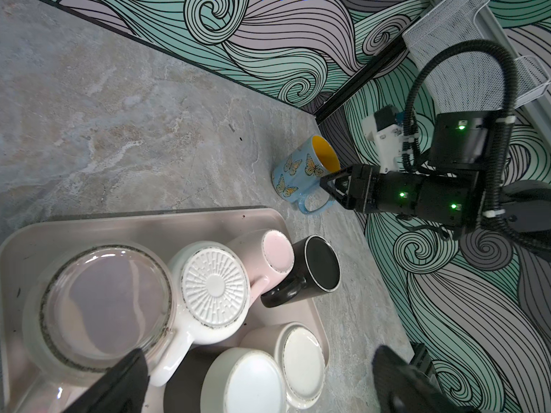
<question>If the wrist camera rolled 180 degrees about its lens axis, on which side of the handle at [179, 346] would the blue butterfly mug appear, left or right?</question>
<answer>left</answer>
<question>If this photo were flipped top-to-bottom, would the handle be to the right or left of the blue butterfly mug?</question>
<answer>left</answer>
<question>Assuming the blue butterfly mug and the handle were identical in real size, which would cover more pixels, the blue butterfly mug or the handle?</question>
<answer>the handle</answer>
